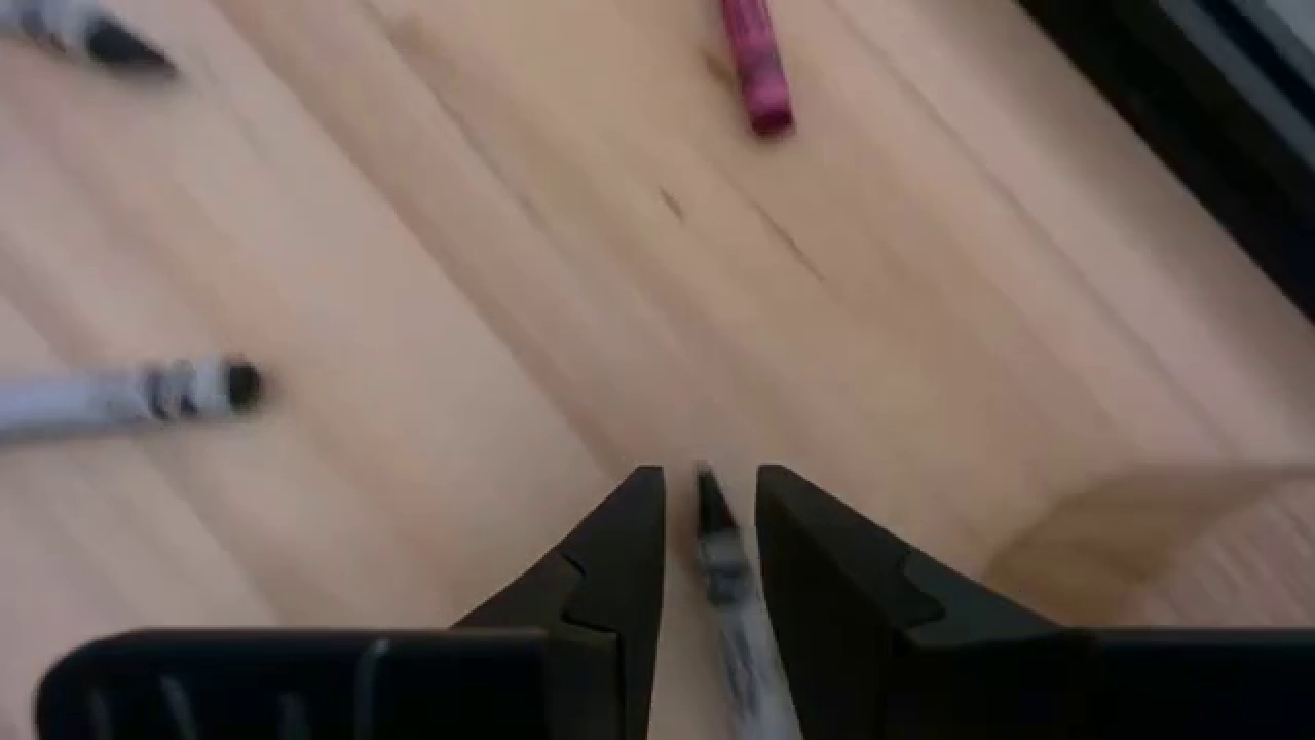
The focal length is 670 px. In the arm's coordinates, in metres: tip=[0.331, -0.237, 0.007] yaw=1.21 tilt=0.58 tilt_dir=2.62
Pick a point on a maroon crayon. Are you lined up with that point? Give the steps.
Maroon crayon: pixel (755, 68)
Spot straight below the gripper: (711, 488)
Gap right in the image ~ 0.008 m
Gap up in the image ~ 0.078 m
Image right, in the arm's axes = (cos(yaw), sin(yaw)) = (cos(1.21), sin(1.21)) = (0.353, 0.936)
Image up, in the arm's axes = (-sin(yaw), cos(yaw)) = (-0.936, 0.353)
Move = gap right * image right + gap up * image up = 0.008 * (0.353, 0.936) + 0.078 * (-0.936, 0.353) = (-0.070, 0.035) m
Goal = tip + move = (0.331, -0.237) + (-0.070, 0.035) = (0.261, -0.202) m
Length of the move = sqrt((-0.070)**2 + 0.035**2) = 0.078 m
Lined up (within 0.02 m)? 0.078 >= 0.02, so no
